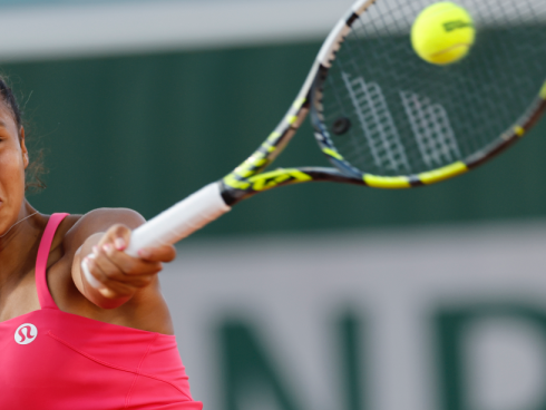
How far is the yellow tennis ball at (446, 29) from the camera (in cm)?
896.5
